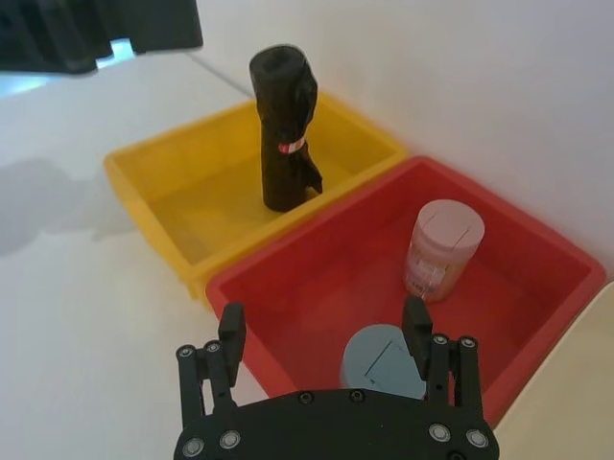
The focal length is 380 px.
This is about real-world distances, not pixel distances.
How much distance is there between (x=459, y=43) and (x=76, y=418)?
41.0 cm

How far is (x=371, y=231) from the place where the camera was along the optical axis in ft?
1.188

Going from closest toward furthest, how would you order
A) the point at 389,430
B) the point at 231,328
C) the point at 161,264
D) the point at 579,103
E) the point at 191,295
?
the point at 389,430 < the point at 231,328 < the point at 579,103 < the point at 191,295 < the point at 161,264

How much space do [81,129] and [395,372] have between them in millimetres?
492

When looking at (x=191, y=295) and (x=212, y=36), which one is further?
(x=212, y=36)

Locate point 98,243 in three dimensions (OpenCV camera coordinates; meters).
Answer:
(-0.208, 0.014, 0.371)

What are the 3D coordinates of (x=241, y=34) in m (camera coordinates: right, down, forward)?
(-0.091, -0.265, 0.506)

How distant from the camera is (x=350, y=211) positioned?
31.5cm

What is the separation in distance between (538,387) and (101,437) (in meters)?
0.323

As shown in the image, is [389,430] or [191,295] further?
[191,295]

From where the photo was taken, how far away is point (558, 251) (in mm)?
286

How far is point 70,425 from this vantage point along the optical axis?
27.2 cm

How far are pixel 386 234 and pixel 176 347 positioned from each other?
0.216 metres

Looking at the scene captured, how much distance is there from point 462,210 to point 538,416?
0.158m

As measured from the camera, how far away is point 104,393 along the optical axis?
0.285 meters

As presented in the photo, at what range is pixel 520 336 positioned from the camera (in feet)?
0.996

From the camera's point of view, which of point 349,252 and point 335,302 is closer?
point 335,302

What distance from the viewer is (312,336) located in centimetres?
30.6

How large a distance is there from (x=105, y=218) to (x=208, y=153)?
0.127m

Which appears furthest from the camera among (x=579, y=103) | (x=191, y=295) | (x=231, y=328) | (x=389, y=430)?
(x=191, y=295)

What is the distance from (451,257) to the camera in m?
0.274

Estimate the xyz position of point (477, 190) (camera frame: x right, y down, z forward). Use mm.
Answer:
(147, -35, 327)

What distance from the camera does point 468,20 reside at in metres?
0.283
